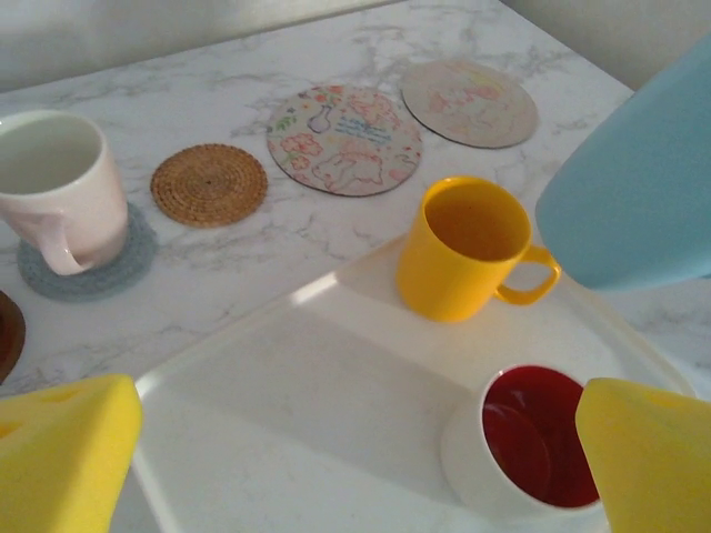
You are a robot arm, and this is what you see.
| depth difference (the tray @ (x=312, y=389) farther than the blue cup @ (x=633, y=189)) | 0.156 m |
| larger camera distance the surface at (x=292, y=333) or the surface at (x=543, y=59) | The surface at (x=543, y=59) |
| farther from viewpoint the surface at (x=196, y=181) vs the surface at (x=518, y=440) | The surface at (x=196, y=181) |
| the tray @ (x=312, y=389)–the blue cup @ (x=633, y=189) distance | 0.241 m |
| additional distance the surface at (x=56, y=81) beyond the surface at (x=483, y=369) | 0.129 m |
